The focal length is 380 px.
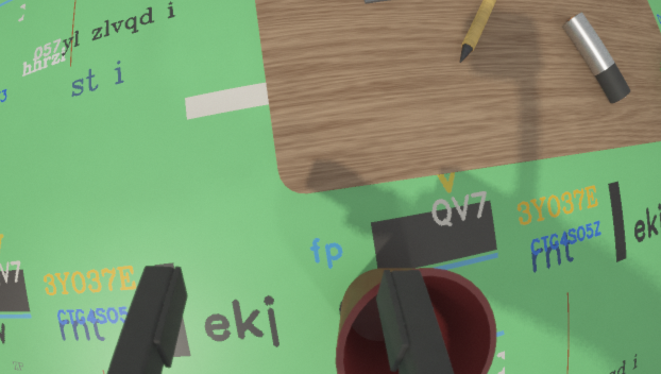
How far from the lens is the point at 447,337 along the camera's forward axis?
0.553 ft

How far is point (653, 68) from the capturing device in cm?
24.8

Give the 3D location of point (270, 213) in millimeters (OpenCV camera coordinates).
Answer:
(-35, 15, 215)

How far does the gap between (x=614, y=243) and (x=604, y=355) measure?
0.087 metres

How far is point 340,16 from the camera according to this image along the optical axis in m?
0.229

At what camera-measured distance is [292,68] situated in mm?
223

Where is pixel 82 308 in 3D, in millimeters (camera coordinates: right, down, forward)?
(-161, 81, 201)

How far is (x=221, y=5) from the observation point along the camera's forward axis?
0.741 ft

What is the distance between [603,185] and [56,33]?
1.398 feet

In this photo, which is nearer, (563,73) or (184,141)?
(184,141)

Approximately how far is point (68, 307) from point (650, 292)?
1.462 feet

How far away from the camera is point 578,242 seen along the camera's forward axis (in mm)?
227

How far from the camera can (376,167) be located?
221 mm

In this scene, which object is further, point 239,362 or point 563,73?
point 563,73

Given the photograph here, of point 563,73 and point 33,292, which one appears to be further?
point 563,73

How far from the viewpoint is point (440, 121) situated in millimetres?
226

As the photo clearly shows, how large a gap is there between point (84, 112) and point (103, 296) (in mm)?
125
